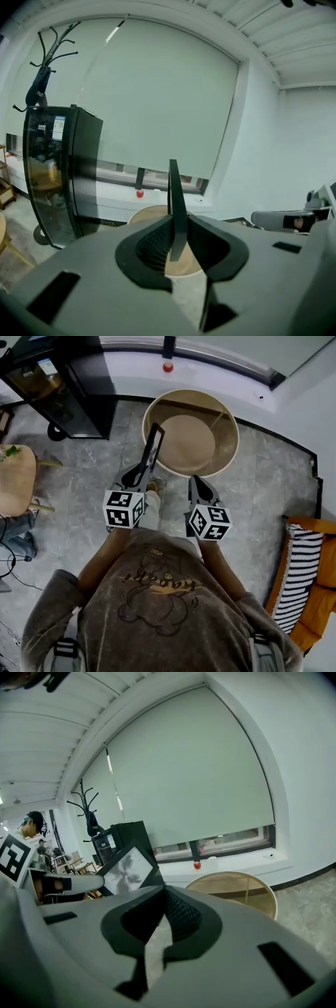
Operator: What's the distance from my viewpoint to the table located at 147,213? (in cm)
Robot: The table located at 147,213 sits about 77.9 centimetres away.
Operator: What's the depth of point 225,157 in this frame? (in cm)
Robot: About 106.5 centimetres from the camera.
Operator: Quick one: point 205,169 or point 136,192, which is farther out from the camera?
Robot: That would be point 205,169.
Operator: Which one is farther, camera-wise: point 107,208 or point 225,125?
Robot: Farther: point 225,125
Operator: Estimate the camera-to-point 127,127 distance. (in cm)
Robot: It's about 89.5 centimetres away.
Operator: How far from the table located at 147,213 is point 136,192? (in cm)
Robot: Best guess: 28.2 centimetres.
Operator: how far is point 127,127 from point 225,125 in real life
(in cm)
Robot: About 113.6 centimetres apart.
